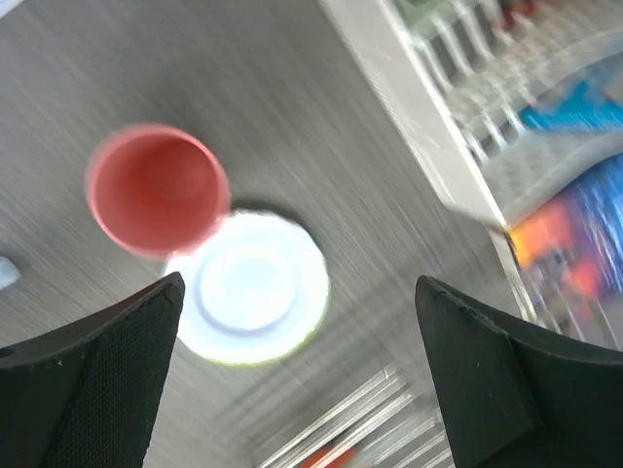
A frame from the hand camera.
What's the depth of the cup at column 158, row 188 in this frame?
12.2 in
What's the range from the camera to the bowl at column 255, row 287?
14.1 in
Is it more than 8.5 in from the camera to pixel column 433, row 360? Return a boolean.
false
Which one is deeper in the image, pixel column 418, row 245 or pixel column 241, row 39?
pixel column 418, row 245
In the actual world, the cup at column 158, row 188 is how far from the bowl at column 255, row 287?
4.8 in
